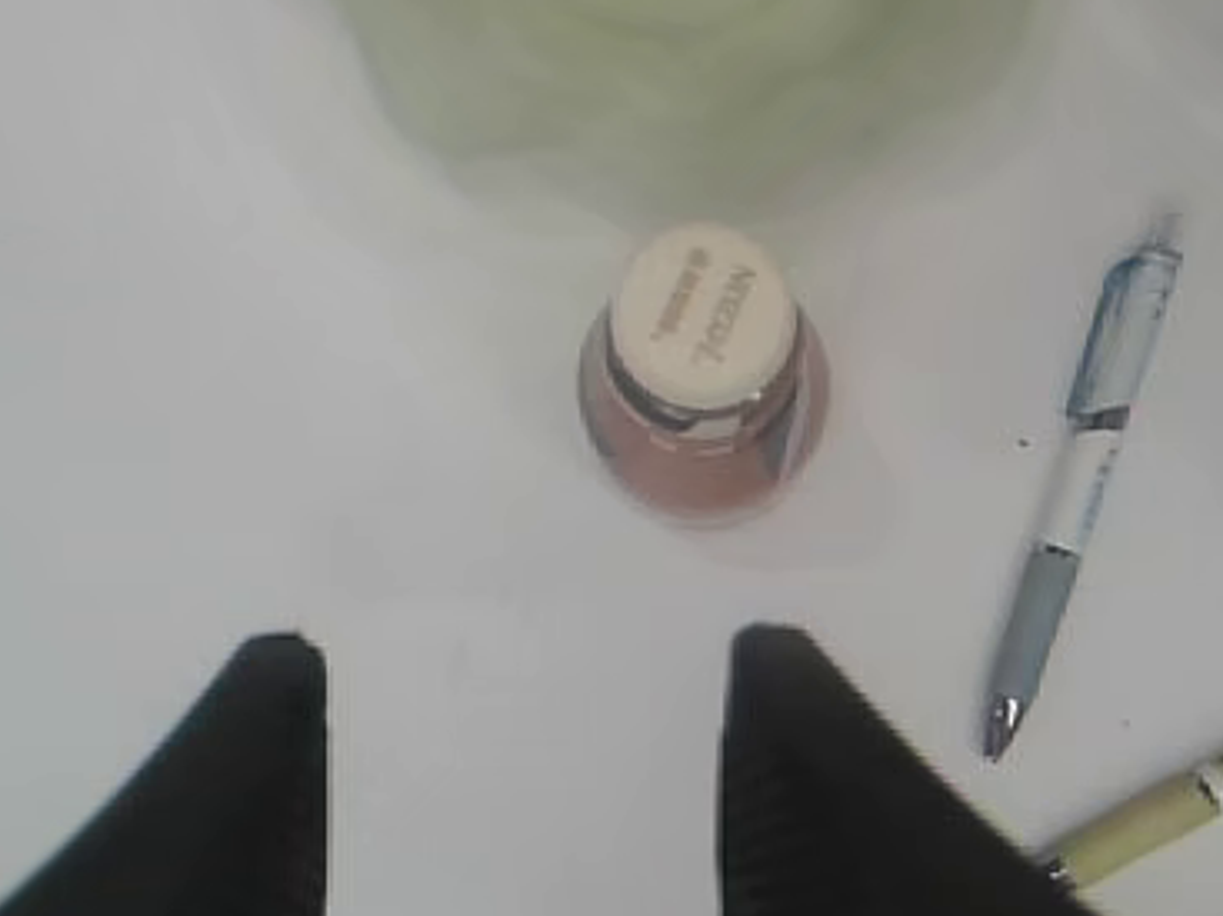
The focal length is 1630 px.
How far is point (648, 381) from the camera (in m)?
0.288
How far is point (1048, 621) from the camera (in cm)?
41.2
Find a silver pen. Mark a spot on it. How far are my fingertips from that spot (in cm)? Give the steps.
Where the fingertips would meet: pixel (522, 750), depth ≈ 12.0 cm
Silver pen: pixel (1138, 288), depth ≈ 42.4 cm
Ahead = object depth - fingertip depth = 42.4 - 12.0 = 30.4 cm
Right of the fingertips ≈ 16.4 cm
Down from the fingertips ≈ -4.0 cm
Distance = √(ahead² + right² + down²) = √(30.4² + 16.4² + (-4.0)²) = 34.8 cm
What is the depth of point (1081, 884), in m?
0.402
